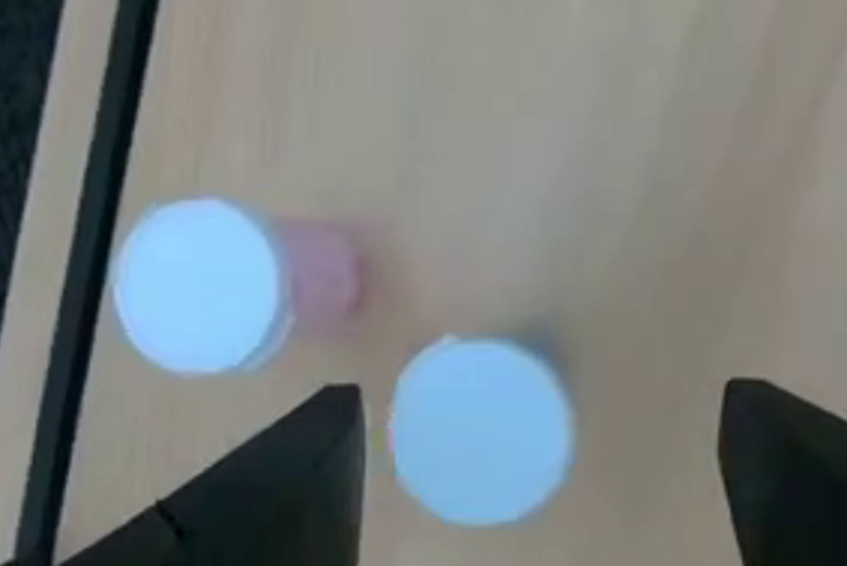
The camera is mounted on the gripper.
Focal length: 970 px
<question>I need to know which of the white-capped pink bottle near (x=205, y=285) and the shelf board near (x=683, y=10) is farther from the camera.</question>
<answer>The shelf board</answer>
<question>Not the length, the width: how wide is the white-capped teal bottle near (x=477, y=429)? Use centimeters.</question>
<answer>~2.6 cm</answer>
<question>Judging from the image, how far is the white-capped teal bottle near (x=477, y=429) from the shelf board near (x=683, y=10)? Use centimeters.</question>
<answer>~10.1 cm</answer>
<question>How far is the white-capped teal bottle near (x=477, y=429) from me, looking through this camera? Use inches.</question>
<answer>~5.4 in</answer>
